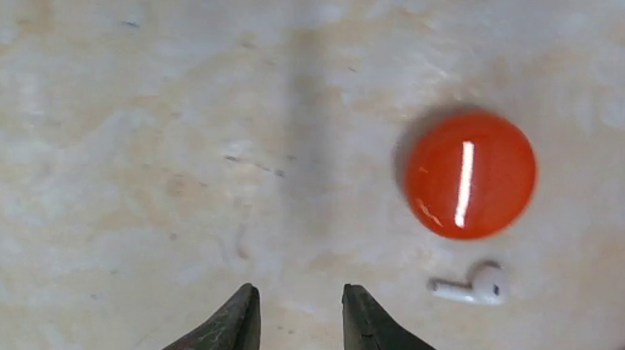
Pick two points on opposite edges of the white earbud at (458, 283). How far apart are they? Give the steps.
Physical size ~ 3.3 cm
Endpoints: (430, 283), (506, 283)
Apparent size = 506 - 430 = 76 px
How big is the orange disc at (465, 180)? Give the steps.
Physical size ~ 4.7 cm
Endpoints: (423, 223), (517, 129)
Apparent size = sqrt((517 - 423)**2 + (223 - 129)**2) = 133 px
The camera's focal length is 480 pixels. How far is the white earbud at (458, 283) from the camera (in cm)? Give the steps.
Depth = focal length * physical size / apparent size = 480 * 3.3 / 76 = 20.8 cm
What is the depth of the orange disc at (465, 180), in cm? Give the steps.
Depth = focal length * physical size / apparent size = 480 * 4.7 / 133 = 17.0 cm
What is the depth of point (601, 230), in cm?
20.1
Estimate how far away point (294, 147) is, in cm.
19.1
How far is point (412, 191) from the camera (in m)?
0.181
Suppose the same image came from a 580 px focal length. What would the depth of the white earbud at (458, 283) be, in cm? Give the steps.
Depth = focal length * physical size / apparent size = 580 * 3.3 / 76 = 25.2 cm
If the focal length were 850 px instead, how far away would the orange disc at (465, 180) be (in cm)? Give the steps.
Depth = focal length * physical size / apparent size = 850 * 4.7 / 133 = 30.0 cm
